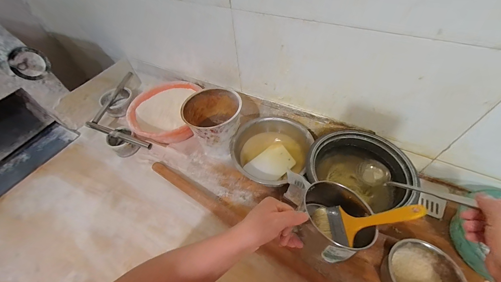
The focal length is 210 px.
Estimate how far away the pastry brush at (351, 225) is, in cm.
38.9
